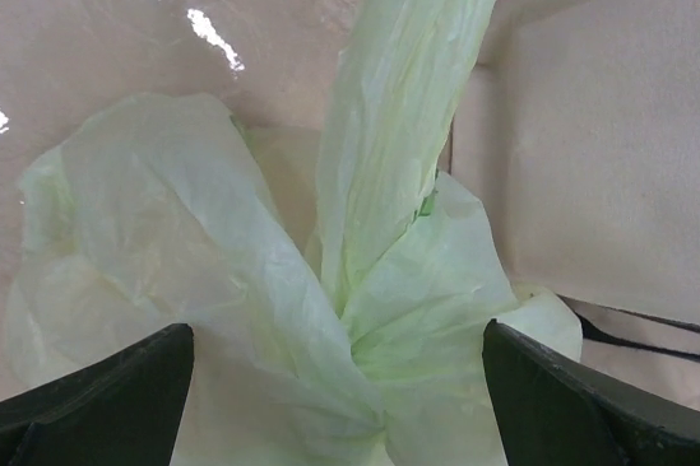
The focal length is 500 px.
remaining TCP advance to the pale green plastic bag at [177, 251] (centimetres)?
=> 1.9 cm
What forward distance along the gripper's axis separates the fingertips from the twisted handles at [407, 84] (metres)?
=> 0.040 m
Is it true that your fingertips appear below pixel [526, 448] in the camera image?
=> no
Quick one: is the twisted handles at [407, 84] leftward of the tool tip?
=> no
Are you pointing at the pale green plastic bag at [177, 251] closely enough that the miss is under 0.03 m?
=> no
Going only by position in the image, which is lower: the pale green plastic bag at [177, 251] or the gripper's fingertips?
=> the gripper's fingertips
